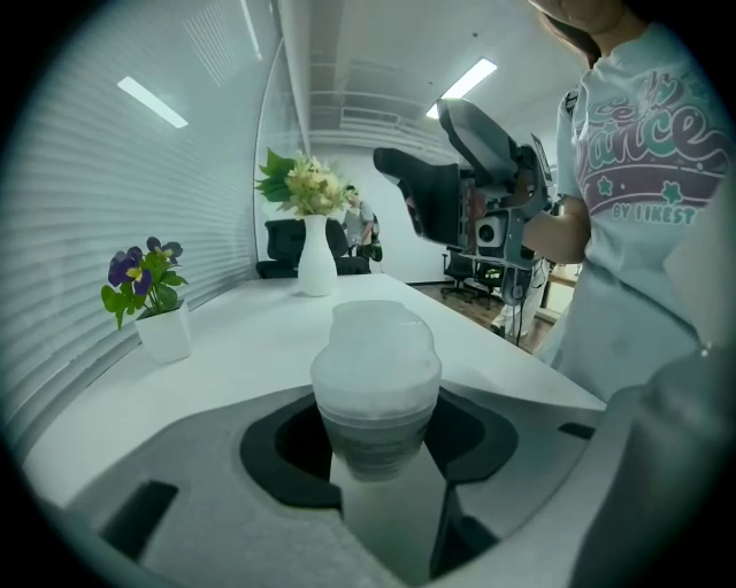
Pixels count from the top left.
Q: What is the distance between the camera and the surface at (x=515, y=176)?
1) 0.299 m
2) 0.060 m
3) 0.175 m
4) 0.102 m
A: 4
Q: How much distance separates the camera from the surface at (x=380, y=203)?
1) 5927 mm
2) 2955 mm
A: 2
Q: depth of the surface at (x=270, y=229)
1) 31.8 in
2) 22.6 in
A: 2
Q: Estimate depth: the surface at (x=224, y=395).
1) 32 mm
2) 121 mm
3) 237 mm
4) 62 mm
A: 2
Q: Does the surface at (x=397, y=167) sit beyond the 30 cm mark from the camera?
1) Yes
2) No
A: 2
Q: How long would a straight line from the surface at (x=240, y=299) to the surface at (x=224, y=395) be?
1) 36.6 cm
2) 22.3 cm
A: 1
